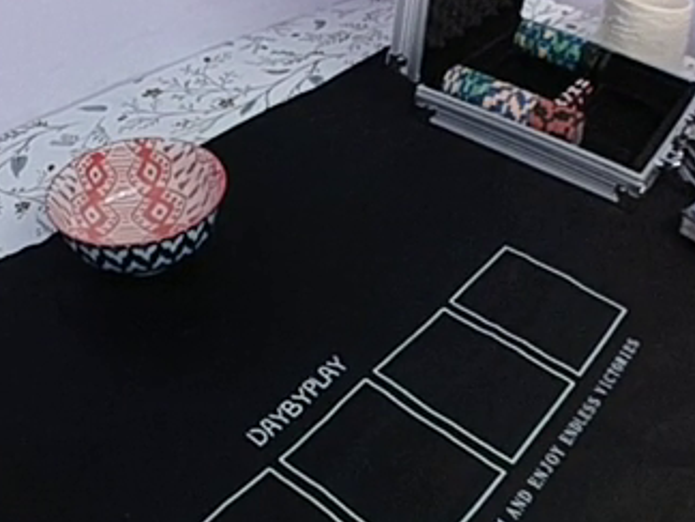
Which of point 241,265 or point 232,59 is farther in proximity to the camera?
point 232,59

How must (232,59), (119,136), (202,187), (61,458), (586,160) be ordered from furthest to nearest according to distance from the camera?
(232,59), (119,136), (586,160), (202,187), (61,458)

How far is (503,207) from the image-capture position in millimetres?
531

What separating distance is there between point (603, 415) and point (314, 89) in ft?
1.293

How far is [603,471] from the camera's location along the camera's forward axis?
0.366 meters

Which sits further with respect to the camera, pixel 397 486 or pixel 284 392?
pixel 284 392

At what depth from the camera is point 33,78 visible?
23.27 inches

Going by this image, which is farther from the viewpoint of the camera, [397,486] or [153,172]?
[153,172]

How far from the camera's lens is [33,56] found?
0.580 meters

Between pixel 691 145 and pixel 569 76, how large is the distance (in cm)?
14.1

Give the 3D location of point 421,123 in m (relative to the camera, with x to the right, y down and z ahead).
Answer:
(0.063, -0.116, 0.611)

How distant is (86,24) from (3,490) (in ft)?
1.416

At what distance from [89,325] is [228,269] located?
0.098 metres

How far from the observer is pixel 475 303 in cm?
45.7

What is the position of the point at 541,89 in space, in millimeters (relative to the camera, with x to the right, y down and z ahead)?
(182, -157, 652)

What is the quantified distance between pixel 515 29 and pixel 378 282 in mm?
375

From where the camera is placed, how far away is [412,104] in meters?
0.637

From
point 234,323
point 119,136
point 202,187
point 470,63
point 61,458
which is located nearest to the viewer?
point 61,458

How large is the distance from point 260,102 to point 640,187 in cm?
33.4

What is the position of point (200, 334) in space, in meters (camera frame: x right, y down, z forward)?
(-0.087, 0.044, 0.430)

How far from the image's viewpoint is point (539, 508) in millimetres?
350

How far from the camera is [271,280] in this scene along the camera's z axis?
46.6cm

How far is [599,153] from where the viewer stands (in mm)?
574
